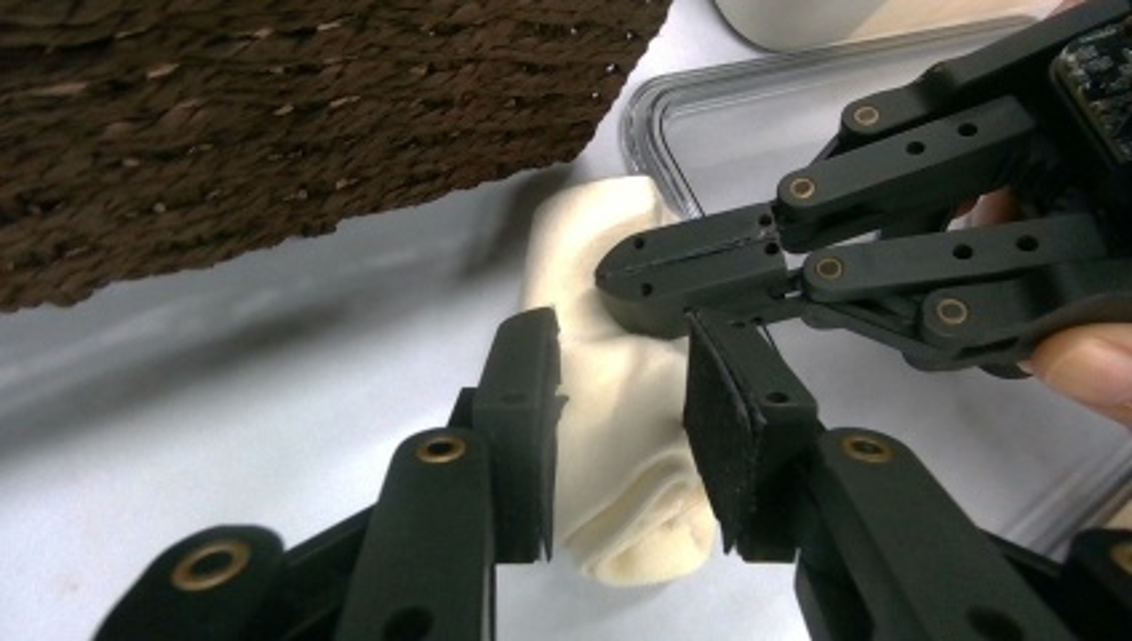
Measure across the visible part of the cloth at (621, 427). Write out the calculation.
Real size: about 8.7 cm
Edges: (589, 185), (642, 582)
Size in pixels = sqrt((642 - 589)^2 + (582 - 185)^2) = 401 px
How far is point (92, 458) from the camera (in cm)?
11.8
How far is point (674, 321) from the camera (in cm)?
11.1
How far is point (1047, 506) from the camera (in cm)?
20.2
